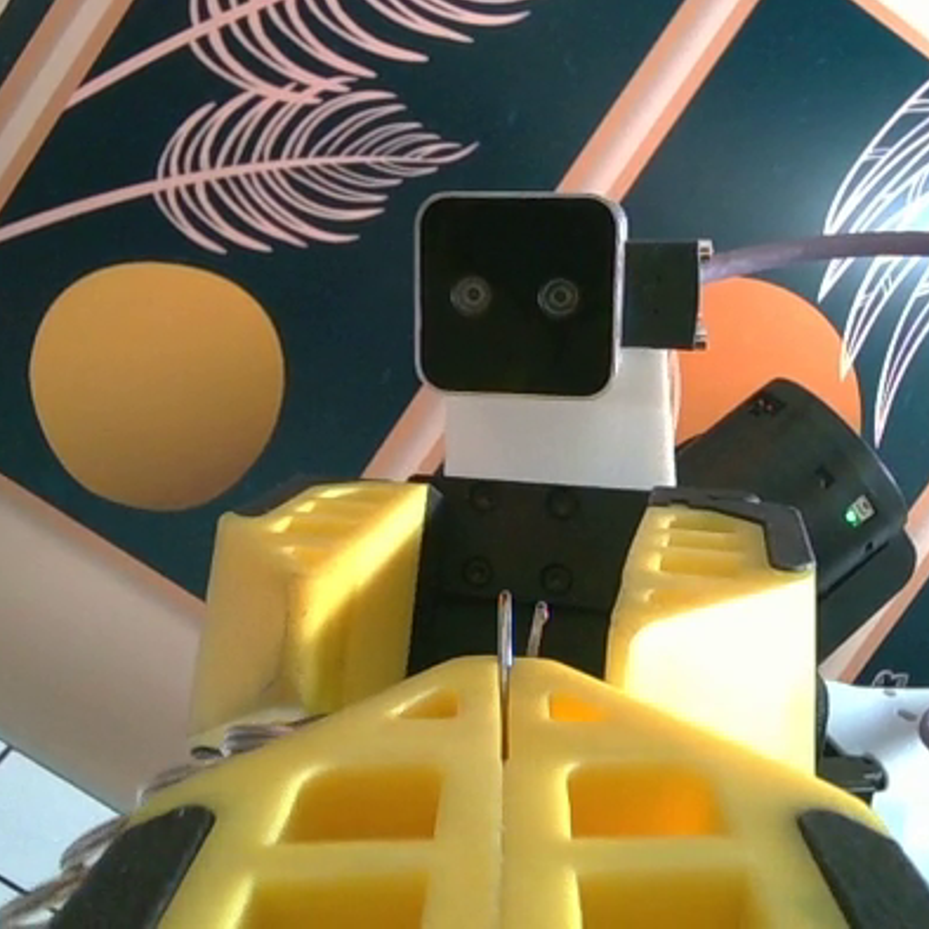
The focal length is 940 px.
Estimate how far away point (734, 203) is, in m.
0.658
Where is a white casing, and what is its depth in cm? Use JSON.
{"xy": [611, 439], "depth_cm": 19.5}
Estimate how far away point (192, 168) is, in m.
0.640
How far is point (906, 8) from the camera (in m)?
0.647
